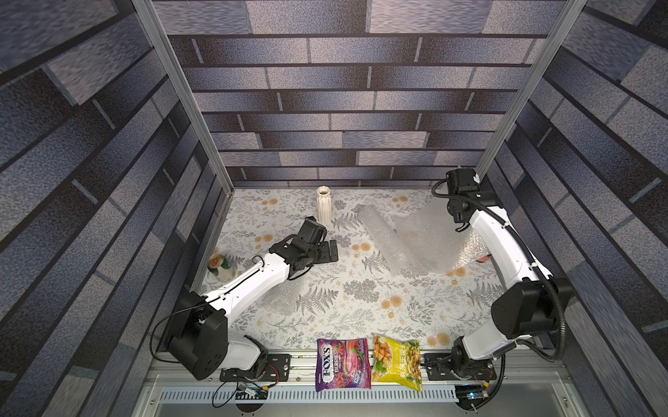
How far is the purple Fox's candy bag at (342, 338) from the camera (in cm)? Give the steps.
Endpoints: (316, 338), (367, 338)
Real span ~ 15.8 cm
Apparent span = 367 - 316 = 51 px
Focal length ~ 250 px
Distance = focal length * real span / apparent span = 250 * 15.8 / 51 = 77.5 cm
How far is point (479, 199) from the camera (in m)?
0.580
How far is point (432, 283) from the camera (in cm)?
92.6
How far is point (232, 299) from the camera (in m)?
0.461
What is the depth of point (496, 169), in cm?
108.1
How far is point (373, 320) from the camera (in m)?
0.849
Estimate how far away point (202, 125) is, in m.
0.982
